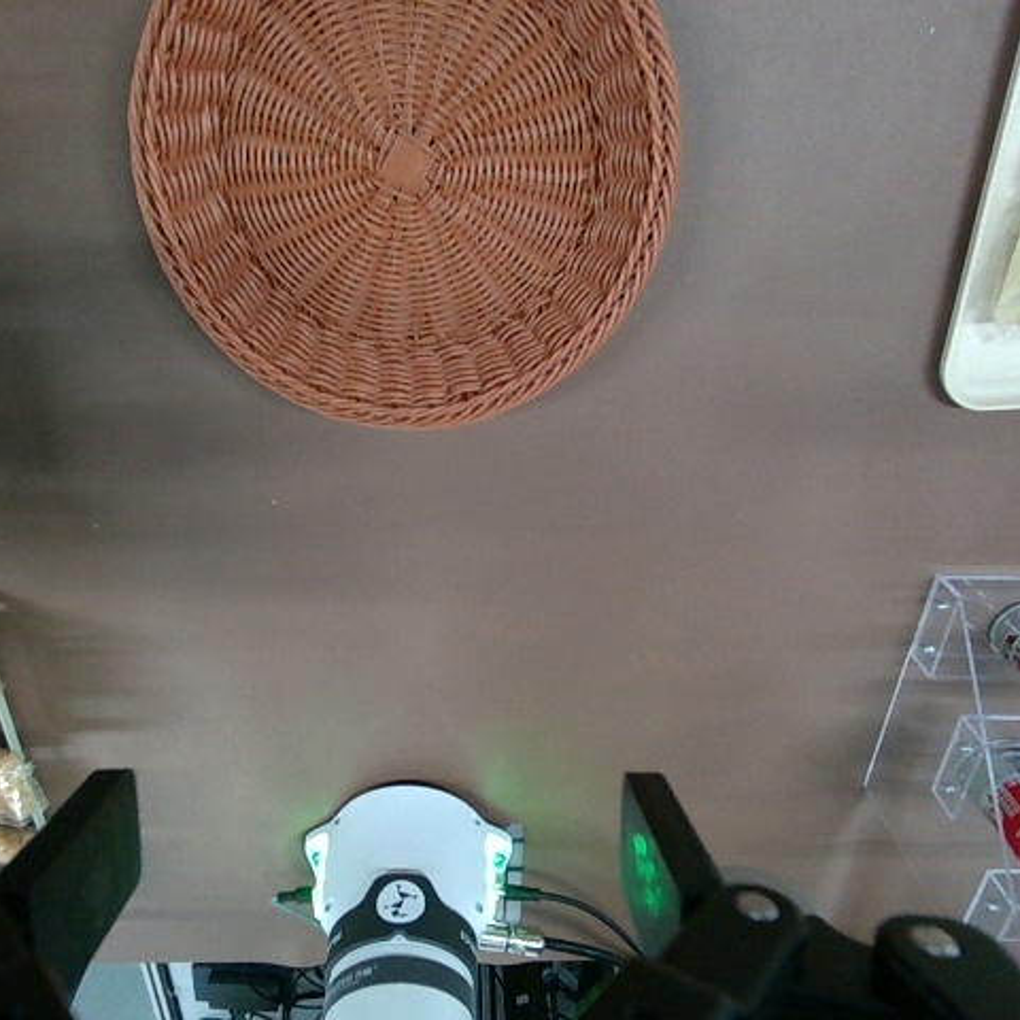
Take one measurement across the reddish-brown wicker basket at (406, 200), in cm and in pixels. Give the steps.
True size ≈ 28.8 cm
Opposite edges: (143, 213), (668, 213)
Size in pixels = 668 - 143 = 525 px
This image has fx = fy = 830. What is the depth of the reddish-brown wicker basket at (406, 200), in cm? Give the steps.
Distance from the camera = focal length · true size / size in pixels = 830 · 28.8 / 525 = 45.5 cm
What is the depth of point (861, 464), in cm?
57.9
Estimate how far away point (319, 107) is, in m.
0.465
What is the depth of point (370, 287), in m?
0.510
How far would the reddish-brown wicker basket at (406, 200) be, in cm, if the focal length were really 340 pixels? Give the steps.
Distance from the camera = focal length · true size / size in pixels = 340 · 28.8 / 525 = 18.7 cm
